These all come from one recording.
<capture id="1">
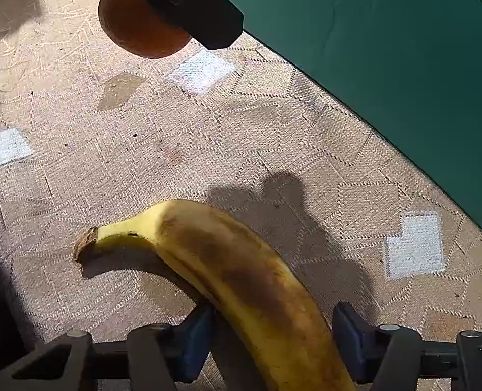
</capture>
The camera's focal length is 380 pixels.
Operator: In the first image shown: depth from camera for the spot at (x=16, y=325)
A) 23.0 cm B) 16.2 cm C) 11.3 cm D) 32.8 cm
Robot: B
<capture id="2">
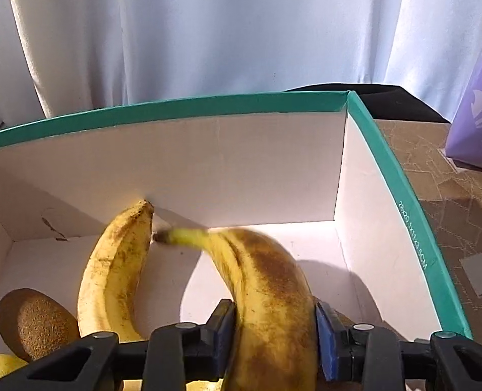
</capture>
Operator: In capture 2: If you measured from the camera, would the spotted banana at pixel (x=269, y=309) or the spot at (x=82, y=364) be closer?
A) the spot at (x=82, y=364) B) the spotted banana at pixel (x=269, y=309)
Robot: A
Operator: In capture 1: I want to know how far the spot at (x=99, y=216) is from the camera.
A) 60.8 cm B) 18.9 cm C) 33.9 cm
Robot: B
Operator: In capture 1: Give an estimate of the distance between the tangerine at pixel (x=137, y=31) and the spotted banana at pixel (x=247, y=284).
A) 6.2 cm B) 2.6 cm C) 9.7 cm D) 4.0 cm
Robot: C
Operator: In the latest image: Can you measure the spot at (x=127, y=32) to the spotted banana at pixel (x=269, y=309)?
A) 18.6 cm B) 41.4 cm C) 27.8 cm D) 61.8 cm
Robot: B
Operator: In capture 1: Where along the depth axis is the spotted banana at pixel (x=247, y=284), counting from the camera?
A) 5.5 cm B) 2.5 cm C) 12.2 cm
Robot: C
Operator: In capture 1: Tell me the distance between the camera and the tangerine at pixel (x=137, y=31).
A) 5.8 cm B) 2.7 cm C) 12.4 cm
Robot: C
